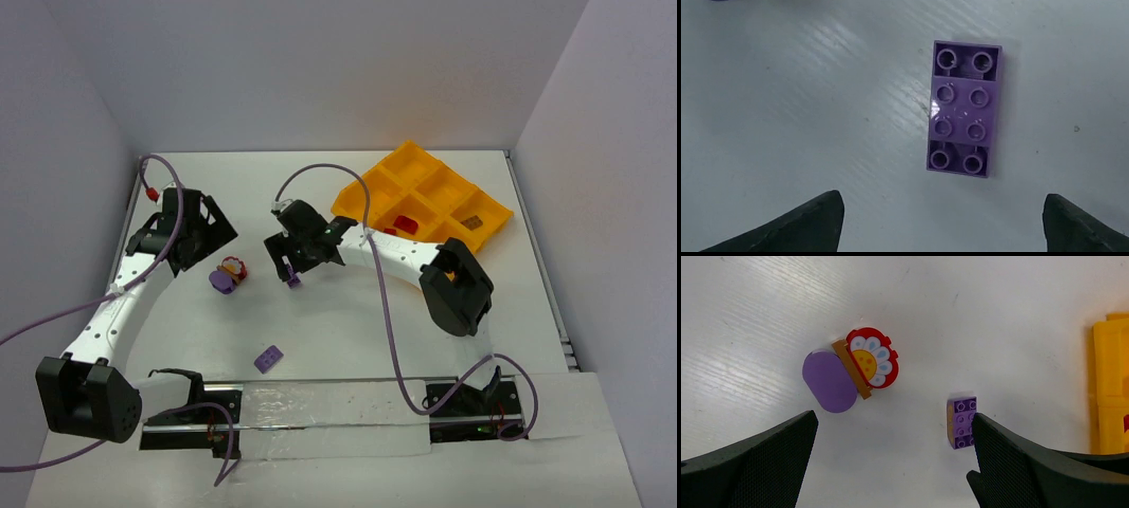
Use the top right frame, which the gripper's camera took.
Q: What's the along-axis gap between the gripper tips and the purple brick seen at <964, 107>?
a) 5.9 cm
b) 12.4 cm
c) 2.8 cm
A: a
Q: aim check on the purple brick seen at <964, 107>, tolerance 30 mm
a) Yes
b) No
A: a
